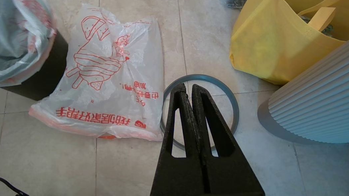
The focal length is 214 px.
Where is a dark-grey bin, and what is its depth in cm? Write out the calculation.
Position in the image: (45, 79)
Edges: (21, 95), (67, 49)
Apparent span = √((67 - 21)² + (95 - 49)²) = 65 px
True span ≈ 17.8 cm
Depth = focal length × true span / apparent span = 214 × 17.8 / 65 = 58.6 cm
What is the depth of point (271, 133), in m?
0.68
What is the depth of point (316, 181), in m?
0.63
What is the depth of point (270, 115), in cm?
60.1
